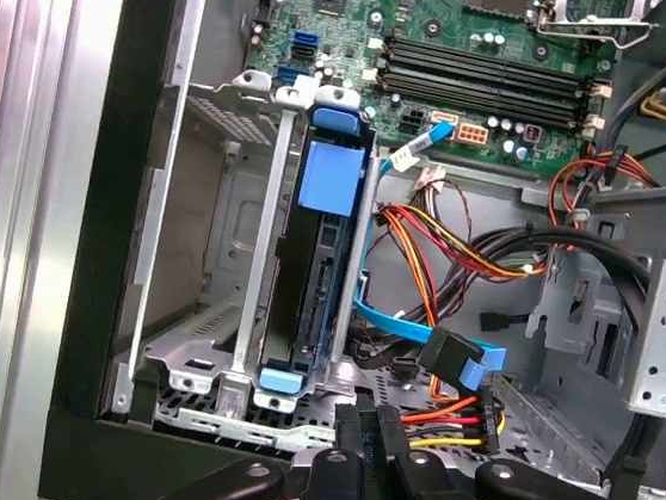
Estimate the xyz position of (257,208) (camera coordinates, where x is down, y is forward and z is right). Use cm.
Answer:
(-3.0, 34.0, -5.4)

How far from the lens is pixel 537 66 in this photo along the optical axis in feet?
1.02

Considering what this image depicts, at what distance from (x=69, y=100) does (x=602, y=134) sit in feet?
1.24

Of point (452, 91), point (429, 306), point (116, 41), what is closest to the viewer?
point (116, 41)

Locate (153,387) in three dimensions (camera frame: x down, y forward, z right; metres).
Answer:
(0.052, 0.180, -0.068)

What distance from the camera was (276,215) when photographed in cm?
19.2

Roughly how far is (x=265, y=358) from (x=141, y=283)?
5.7cm

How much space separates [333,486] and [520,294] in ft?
0.91

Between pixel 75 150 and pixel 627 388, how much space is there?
369 millimetres

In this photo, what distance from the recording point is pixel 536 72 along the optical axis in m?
0.31

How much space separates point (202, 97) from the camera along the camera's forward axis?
0.20 meters

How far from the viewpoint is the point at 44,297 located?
1.162ft

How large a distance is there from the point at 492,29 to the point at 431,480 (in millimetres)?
303

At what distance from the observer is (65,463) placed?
0.18 metres

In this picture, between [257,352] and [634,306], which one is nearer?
[257,352]

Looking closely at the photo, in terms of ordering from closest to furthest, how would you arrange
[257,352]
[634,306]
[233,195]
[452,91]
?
[257,352] → [634,306] → [452,91] → [233,195]

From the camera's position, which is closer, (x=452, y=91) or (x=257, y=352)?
(x=257, y=352)

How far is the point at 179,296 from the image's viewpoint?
28.2 centimetres

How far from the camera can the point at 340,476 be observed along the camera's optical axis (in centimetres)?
9.9

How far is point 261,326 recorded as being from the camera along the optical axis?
196 millimetres

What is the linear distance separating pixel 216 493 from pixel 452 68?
11.51 inches

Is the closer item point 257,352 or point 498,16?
point 257,352

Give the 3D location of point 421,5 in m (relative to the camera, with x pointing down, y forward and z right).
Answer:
(-0.165, 0.314, 0.060)
